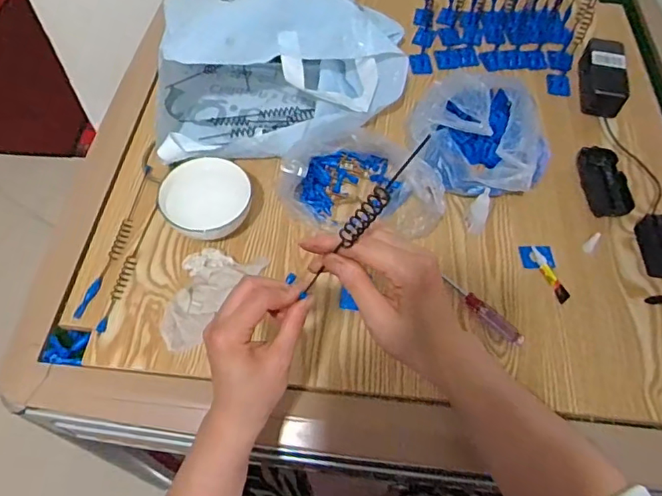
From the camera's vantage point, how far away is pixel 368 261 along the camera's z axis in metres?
0.34

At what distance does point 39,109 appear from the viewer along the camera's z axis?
6.597 feet

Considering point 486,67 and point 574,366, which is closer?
point 574,366

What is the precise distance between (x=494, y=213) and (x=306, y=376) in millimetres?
334

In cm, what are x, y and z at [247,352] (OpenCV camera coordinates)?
(-6.0, 7.4, 38.1)

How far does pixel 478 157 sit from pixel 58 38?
1.07m

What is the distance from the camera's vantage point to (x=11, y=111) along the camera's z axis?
196.9 centimetres

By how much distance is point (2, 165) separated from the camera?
1.96 meters

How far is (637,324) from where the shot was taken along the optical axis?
0.63m

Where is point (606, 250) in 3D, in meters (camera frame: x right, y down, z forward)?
(0.350, 0.002, 0.670)

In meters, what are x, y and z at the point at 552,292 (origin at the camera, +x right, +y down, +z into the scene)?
(0.268, 0.053, 0.641)

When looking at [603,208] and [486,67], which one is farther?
[486,67]

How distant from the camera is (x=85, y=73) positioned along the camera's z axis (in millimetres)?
1286

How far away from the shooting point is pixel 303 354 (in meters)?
0.61

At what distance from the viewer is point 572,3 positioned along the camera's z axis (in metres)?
0.84

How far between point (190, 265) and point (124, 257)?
8.6 centimetres

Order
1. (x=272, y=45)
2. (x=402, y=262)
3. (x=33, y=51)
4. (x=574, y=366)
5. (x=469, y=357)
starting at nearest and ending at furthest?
(x=402, y=262)
(x=469, y=357)
(x=574, y=366)
(x=272, y=45)
(x=33, y=51)

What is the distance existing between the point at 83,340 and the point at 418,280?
454mm

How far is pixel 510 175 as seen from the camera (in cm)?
67.5

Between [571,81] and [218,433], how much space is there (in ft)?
2.44

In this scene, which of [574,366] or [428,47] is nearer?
[574,366]

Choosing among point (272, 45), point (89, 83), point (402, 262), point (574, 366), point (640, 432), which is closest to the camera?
point (402, 262)

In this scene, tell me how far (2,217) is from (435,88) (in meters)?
1.84
